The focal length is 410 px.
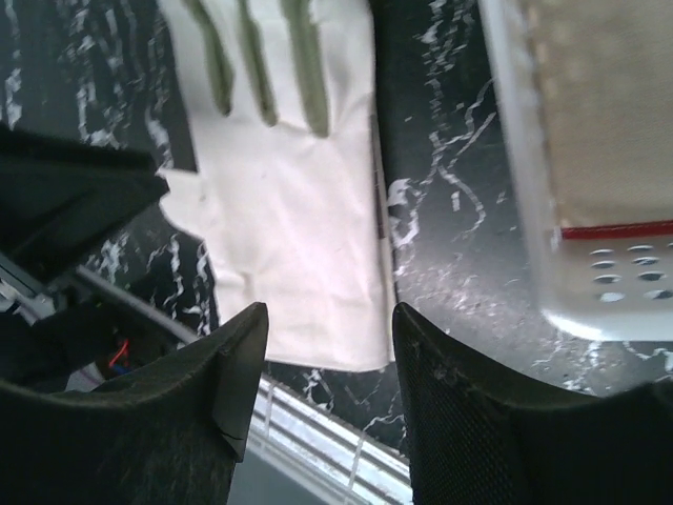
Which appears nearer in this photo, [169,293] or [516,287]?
[516,287]

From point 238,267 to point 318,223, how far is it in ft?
0.246

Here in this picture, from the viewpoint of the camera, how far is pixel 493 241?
235 millimetres

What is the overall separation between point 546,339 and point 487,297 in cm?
4.0

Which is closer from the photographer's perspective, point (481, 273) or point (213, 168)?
point (481, 273)

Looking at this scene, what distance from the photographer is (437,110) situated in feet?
0.750

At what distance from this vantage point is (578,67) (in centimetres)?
16.0

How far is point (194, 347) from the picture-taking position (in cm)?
9.7

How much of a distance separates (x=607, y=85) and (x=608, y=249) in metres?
0.067

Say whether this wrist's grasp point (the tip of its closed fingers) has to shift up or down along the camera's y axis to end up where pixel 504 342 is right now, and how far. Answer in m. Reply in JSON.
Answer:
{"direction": "down", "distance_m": 0.032}

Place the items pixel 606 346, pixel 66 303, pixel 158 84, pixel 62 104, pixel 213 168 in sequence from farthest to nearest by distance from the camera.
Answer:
pixel 66 303
pixel 62 104
pixel 158 84
pixel 213 168
pixel 606 346

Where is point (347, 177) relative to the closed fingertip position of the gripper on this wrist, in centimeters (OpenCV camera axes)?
(0.9, -6.7, 9.8)

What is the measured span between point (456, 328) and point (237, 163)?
7.22 inches

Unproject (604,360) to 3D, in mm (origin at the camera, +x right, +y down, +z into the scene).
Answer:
(147, 57, 225)

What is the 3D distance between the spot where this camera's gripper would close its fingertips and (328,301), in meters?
0.127

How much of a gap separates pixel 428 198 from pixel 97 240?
185 millimetres

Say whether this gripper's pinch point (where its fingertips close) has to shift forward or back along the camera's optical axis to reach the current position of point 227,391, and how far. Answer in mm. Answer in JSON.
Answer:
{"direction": "back", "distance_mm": 58}

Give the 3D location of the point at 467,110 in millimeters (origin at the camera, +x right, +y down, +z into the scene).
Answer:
(70, -79, 221)

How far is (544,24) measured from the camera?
16.3 centimetres

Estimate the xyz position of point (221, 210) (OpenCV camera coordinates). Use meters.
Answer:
(-0.086, -0.034, 0.307)

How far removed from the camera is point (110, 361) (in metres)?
0.453

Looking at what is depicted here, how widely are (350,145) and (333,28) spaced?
64mm

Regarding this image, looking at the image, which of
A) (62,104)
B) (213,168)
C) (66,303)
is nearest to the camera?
(213,168)

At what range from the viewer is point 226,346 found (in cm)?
9.7

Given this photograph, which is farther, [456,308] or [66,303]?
[66,303]

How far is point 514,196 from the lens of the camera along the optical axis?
223 mm

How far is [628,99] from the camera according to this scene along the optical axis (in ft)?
0.506
